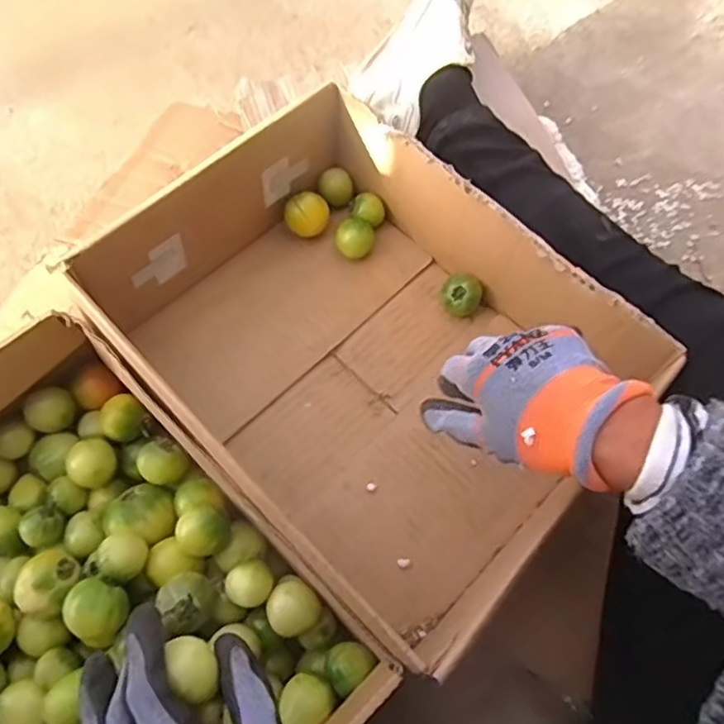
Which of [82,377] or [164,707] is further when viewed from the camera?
[82,377]

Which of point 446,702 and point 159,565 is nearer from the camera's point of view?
point 159,565

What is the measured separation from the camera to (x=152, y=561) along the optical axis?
0.44 m

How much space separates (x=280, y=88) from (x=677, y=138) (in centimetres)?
47.6

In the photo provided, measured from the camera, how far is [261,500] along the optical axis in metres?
0.40

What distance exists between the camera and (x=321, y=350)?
1.820 ft

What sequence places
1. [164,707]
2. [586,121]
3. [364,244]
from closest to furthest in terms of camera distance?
1. [164,707]
2. [364,244]
3. [586,121]

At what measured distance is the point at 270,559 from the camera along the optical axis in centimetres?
44.3

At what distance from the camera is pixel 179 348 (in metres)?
0.54

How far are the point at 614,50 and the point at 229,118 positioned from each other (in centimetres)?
52.2

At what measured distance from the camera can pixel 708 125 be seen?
80.2 centimetres

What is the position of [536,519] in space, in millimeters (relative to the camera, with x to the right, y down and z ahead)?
(135, 122, 506)

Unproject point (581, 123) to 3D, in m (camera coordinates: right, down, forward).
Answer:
(0.263, -0.286, 0.782)

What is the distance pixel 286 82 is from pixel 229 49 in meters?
0.21

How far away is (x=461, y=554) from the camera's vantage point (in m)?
0.49

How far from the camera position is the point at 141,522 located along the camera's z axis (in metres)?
0.45

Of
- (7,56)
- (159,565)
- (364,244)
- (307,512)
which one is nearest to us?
(159,565)

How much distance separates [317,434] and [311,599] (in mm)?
149

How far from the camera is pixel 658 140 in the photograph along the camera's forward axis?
2.559 feet

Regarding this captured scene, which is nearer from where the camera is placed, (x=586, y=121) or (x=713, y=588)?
(x=713, y=588)

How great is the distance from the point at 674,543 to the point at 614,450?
5.2 cm

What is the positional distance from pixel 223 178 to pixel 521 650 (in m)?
0.46

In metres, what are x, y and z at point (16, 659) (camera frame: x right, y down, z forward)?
(-0.233, 0.201, 0.441)
